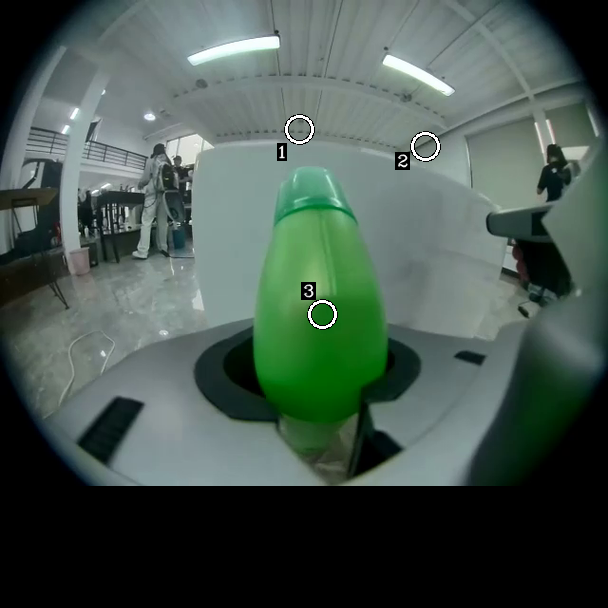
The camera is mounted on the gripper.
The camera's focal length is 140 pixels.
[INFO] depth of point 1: 3.24 metres
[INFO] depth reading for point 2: 2.63 metres
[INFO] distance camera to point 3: 0.05 metres
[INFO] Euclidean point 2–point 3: 4.77 metres
